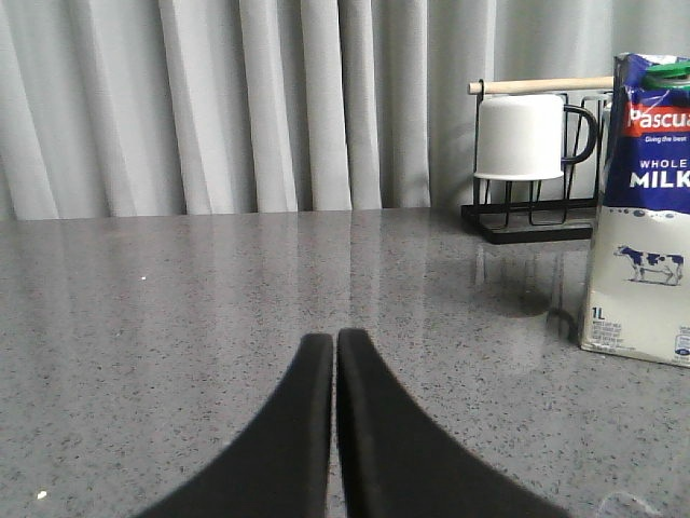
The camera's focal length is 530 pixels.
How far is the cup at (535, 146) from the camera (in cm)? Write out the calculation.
Actual size ≈ 8.7 cm
Opposite edges: (535, 95), (535, 179)
Apparent size = 179 - 95 = 84 px
Depth = focal length × actual size / apparent size = 530 × 8.7 / 84 = 54.9 cm
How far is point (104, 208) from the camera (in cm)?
80.7
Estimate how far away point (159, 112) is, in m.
0.781
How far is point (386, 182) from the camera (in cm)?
80.0
